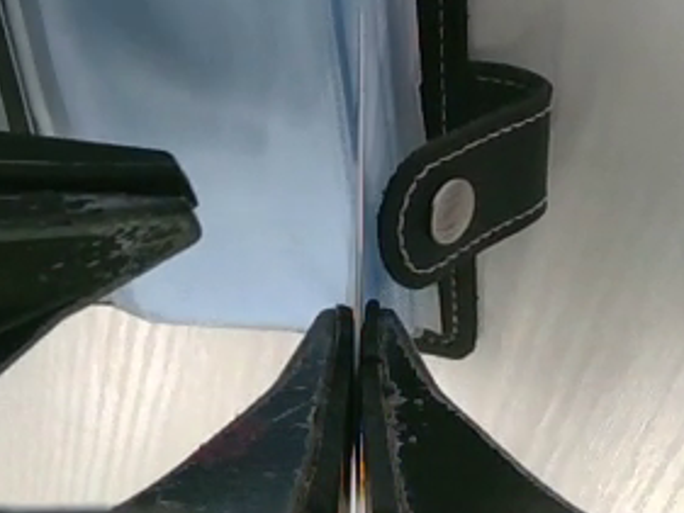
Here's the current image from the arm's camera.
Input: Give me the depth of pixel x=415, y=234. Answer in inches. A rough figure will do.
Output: It's about 5 inches away.
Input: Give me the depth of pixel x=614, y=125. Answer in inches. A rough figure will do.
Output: It's about 6 inches away.
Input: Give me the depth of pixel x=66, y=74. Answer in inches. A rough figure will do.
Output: It's about 7 inches away.
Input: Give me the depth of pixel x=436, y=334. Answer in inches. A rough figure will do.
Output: It's about 8 inches away.
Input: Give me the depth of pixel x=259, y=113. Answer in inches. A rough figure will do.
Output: It's about 7 inches away.
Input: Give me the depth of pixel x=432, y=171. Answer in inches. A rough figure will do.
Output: It's about 5 inches away.
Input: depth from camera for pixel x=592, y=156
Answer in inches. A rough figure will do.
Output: That's 6 inches.
